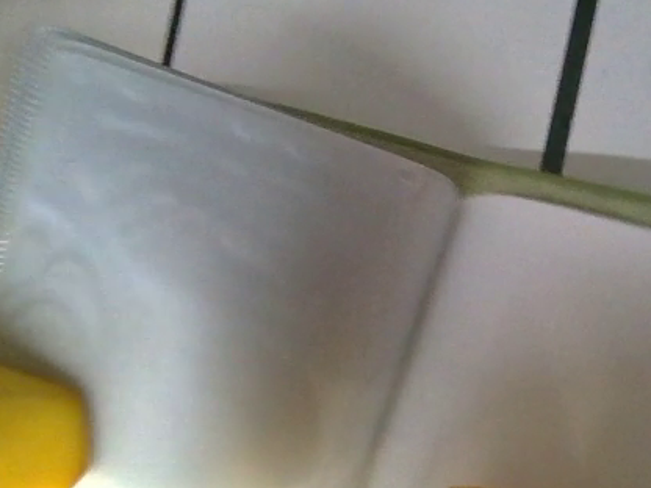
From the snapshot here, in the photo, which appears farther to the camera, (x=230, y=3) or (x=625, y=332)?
(x=230, y=3)

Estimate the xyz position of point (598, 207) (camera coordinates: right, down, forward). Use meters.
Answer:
(0.045, -0.006, 0.100)

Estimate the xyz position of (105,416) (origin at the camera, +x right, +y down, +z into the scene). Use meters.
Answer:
(-0.036, 0.028, 0.102)

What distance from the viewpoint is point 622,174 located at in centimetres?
9.9

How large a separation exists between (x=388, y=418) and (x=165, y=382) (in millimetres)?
40

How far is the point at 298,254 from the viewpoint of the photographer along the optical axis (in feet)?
0.353

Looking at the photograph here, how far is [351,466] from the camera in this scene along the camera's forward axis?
11.1 centimetres

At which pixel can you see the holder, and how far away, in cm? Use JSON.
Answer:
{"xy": [633, 352], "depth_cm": 9.3}

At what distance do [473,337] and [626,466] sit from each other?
0.032 m

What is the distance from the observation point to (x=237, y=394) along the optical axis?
106 mm

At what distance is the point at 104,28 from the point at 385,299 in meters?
0.116

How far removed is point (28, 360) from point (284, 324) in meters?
0.041

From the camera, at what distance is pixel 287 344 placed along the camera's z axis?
0.108m

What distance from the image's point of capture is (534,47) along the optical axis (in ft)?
0.361

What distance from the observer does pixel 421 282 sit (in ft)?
0.367

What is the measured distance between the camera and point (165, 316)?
0.105 metres

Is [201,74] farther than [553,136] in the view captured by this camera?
Yes
